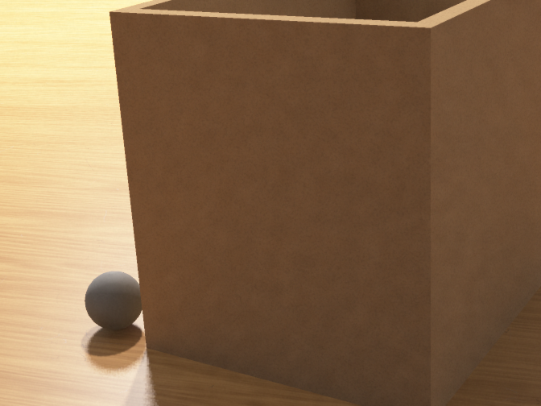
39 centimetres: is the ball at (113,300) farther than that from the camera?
yes
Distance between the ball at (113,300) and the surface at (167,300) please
4.9 centimetres
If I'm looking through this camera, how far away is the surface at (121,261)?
79.3 centimetres
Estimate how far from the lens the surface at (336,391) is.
58.2 centimetres
